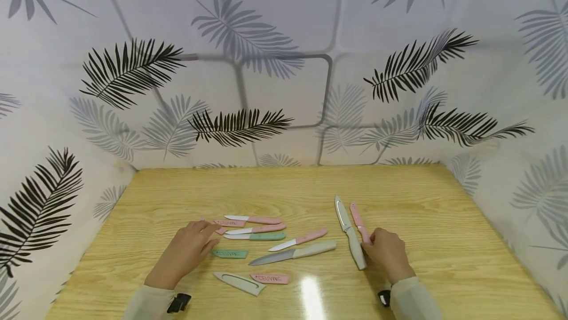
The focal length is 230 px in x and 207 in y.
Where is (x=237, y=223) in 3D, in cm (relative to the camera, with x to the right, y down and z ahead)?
(-11.8, 17.8, 58.8)

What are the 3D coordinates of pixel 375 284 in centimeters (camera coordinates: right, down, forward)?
(19.5, 28.9, 48.5)

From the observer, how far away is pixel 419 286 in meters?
0.383

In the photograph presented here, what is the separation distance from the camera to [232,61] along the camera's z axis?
1.485 ft

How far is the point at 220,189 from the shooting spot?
67.6cm

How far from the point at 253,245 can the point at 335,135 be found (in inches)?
14.71

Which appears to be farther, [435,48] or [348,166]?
[348,166]

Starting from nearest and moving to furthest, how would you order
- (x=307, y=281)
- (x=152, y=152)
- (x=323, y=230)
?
(x=307, y=281)
(x=323, y=230)
(x=152, y=152)

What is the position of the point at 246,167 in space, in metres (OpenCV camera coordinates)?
(-0.117, 0.024, 0.742)

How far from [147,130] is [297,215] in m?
0.459

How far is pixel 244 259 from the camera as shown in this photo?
0.522 m

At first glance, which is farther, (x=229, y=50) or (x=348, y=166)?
(x=348, y=166)

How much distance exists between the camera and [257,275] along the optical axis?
0.495 meters

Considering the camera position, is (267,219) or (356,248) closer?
(356,248)

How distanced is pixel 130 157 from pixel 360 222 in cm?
67.5

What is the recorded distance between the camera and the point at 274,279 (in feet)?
1.600

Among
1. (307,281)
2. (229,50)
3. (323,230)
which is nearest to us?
(229,50)

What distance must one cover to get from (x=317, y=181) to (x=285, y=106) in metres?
0.279

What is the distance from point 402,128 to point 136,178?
78.4 cm

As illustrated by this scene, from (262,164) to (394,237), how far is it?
16.84 inches

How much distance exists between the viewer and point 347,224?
1.908 feet

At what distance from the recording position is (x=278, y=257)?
522mm

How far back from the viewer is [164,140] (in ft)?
2.025
